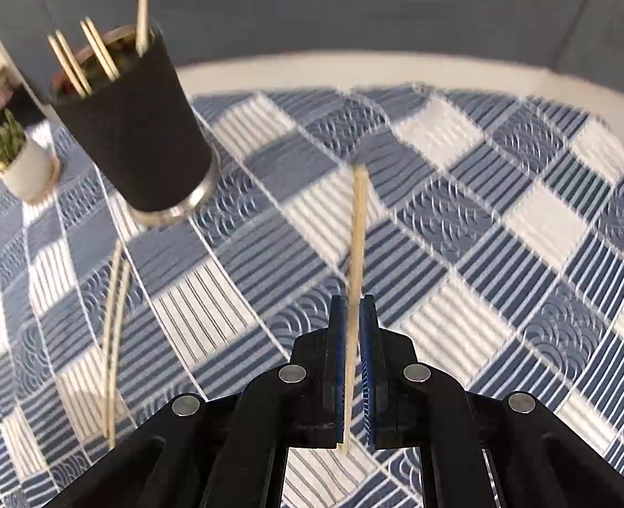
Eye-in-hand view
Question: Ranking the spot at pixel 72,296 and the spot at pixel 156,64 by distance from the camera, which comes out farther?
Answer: spot at pixel 72,296

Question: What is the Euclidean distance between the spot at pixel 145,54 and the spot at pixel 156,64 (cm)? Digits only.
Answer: 1.5

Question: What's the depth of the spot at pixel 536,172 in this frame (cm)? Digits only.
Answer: 28.9

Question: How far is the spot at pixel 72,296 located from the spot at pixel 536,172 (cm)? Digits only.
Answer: 49.9

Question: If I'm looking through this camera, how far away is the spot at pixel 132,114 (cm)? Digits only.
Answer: 21.2

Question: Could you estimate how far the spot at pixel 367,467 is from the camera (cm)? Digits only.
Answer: 21.0

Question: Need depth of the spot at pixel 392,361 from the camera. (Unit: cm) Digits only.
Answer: 8.3

